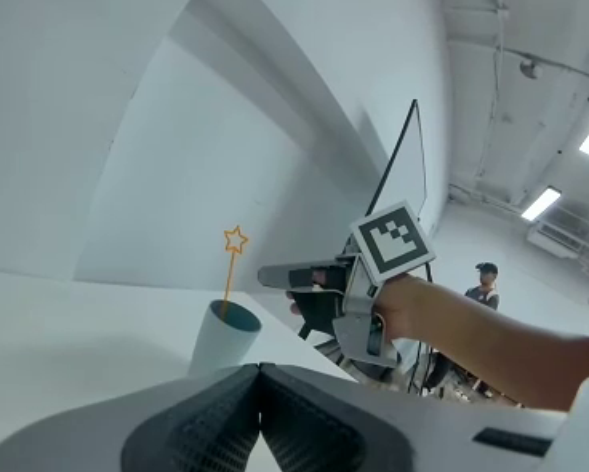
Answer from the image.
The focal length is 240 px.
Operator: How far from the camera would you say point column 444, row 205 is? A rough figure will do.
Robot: 441 centimetres
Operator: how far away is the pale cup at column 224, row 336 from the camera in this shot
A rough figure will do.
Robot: 27 centimetres
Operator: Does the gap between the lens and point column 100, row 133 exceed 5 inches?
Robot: Yes
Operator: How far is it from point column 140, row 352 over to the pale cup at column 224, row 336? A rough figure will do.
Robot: 14 centimetres
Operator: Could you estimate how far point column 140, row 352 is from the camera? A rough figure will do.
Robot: 28 centimetres
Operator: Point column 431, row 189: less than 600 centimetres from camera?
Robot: Yes
